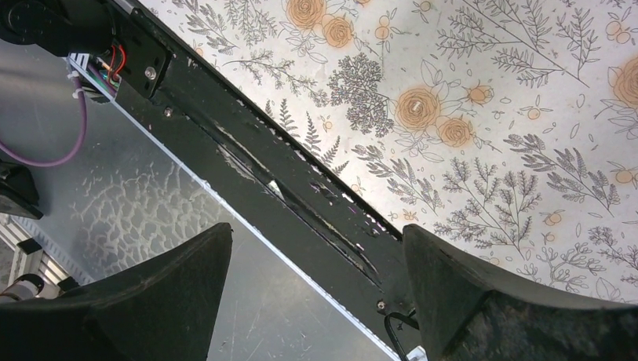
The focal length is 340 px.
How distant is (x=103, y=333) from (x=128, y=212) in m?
0.517

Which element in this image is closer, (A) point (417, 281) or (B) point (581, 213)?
(A) point (417, 281)

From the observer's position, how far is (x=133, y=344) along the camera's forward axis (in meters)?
0.071

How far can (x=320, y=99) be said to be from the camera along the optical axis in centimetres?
35.5

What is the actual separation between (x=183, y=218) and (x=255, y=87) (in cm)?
21.9

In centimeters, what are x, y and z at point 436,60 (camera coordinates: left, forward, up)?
(-10.6, 30.6, 10.8)

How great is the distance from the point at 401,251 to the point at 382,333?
0.115 m

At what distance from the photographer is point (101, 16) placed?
390 mm

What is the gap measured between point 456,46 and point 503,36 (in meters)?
0.037

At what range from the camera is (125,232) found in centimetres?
52.9

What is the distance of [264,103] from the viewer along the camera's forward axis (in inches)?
14.95

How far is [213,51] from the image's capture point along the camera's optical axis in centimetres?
38.3

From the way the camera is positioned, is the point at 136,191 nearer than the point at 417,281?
No

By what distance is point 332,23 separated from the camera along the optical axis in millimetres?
329

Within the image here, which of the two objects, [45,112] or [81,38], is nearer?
[81,38]

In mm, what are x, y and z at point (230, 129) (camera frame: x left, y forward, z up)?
(106, 406, 60)

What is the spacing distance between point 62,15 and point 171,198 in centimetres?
23.8

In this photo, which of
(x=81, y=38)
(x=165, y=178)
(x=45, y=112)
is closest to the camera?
(x=81, y=38)

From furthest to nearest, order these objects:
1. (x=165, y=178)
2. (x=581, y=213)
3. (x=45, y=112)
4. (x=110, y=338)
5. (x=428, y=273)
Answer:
(x=45, y=112) → (x=165, y=178) → (x=581, y=213) → (x=428, y=273) → (x=110, y=338)

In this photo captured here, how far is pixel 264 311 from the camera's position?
1.550 ft

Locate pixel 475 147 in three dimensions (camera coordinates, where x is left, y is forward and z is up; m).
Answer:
(-0.146, 0.317, 0.030)

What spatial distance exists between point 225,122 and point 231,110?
0.018m

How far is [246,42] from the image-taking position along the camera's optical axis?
36.5cm
